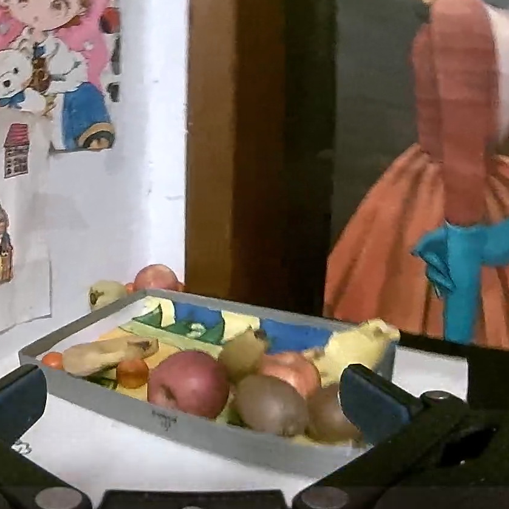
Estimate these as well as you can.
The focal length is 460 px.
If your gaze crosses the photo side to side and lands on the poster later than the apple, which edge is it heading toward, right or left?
Right
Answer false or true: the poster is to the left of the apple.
False
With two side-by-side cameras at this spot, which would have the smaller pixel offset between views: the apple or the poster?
The poster
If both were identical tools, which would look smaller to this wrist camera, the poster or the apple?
The poster
